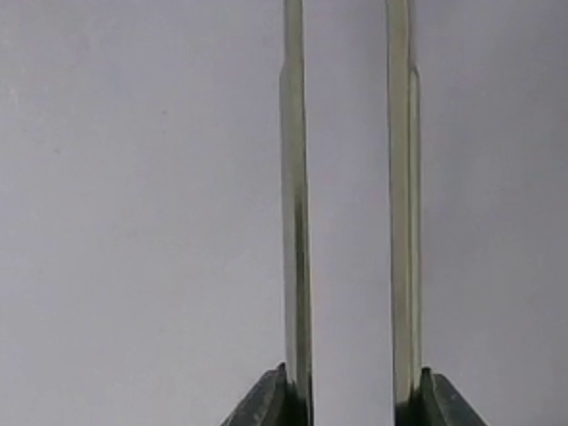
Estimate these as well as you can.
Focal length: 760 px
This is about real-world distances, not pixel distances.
Operator: What is the direct line distance between pixel 274,76 and pixel 156,135?
Robot: 36 millimeters.
Operator: Given 500 millimeters, is pixel 154,99 nearer the camera than that? Yes or no?
Robot: Yes.
Operator: Is the gap between the camera and pixel 133,238 smaller than 100 millimeters? Yes or no?
Robot: No.
Operator: How do pixel 274,76 and pixel 430,419 compare, which is closer to the camera?
Robot: Pixel 430,419.
Operator: Depth of pixel 428,160 from the viewer?
Robot: 209 millimeters.
Operator: Straight-line distance, pixel 154,99 to pixel 428,160?
Robot: 76 millimeters.
Operator: From pixel 133,238, how far is pixel 430,419?
Robot: 124 millimeters.
